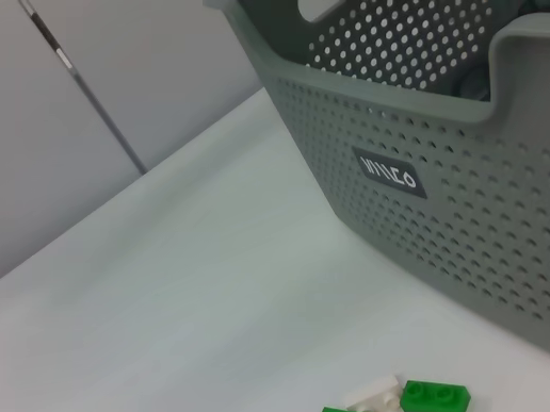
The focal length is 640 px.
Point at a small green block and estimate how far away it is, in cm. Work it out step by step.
Pixel: (424, 398)
Edge pixels: (402, 397), (468, 404)
Size in pixels = √((468 − 402)² + (404 − 397)²) = 66 px
Actual size ≈ 3.3 cm
Distance from the camera = focal length × actual size / size in pixels = 640 × 3.3 / 66 = 32.0 cm
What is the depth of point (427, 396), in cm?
33.7
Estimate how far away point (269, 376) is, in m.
0.419
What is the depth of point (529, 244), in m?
0.270
